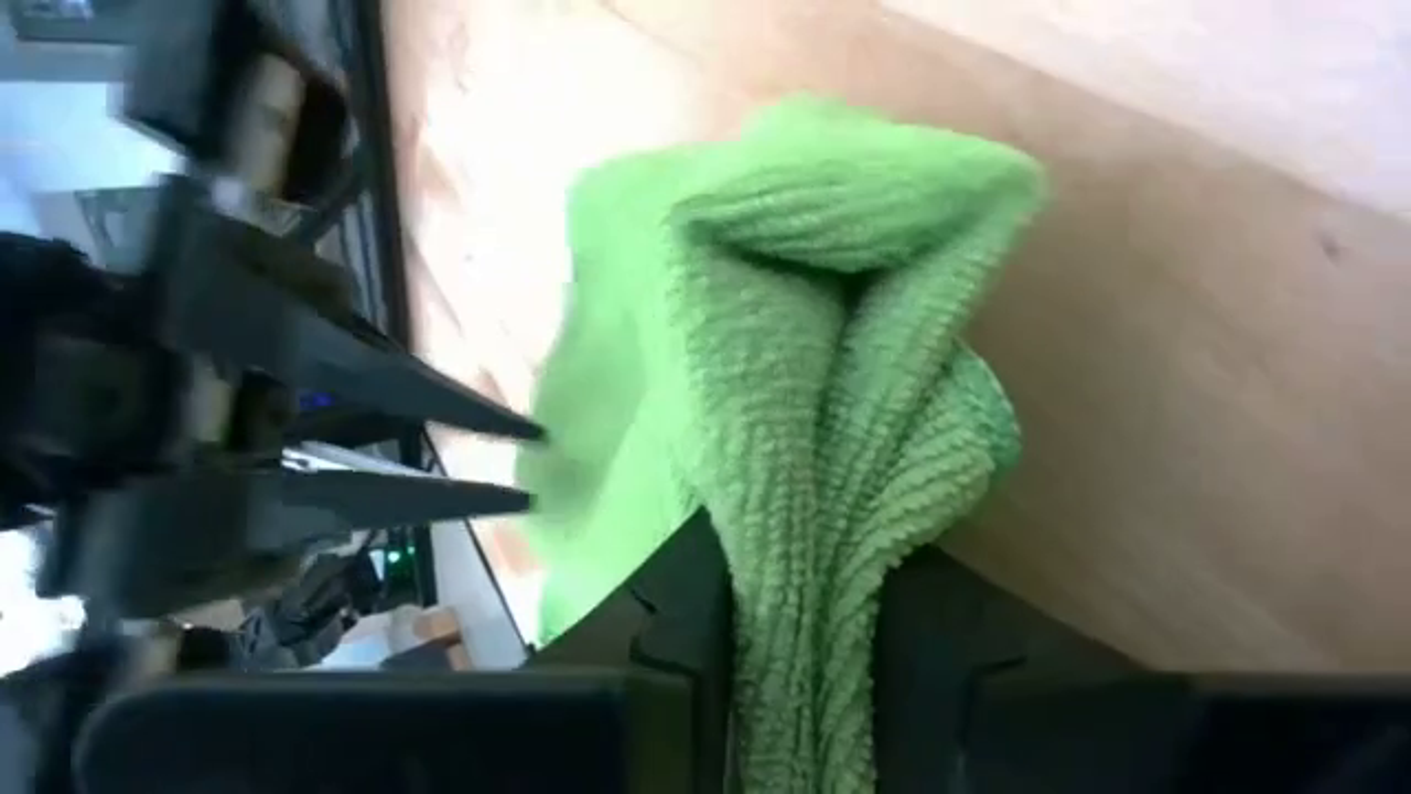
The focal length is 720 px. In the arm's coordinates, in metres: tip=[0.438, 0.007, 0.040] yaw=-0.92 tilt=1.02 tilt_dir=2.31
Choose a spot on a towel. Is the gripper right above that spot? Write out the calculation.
Towel: pixel (827, 550)
Going straight down, the gripper lands at: (982, 447)
Offset right in the picture ≈ 0.021 m (measured in the arm's xy plane; from this camera angle, the point appears left of the landing spot)
Offset up in the picture ≈ 0.011 m (measured in the arm's xy plane; from this camera angle, the point appears below the landing spot)
Picture right, in the arm's axes = (cos(yaw), sin(yaw)) = (cos(-0.92), sin(-0.92)) = (0.606, -0.796)
Picture up, in the arm's axes = (-sin(yaw), cos(yaw)) = (0.796, 0.606)
Move = offset right * picture right + offset up * picture up = 0.021 * (0.606, -0.796) + 0.011 * (0.796, 0.606) = (0.021, -0.010) m
New position = tip + move = (0.438, 0.007) + (0.021, -0.010) = (0.459, -0.003) m
Distance to move = sqrt(0.021^2 + (-0.010)^2) = 0.023 m
Lined up (within 0.02 m)? 0.023 >= 0.02, so no
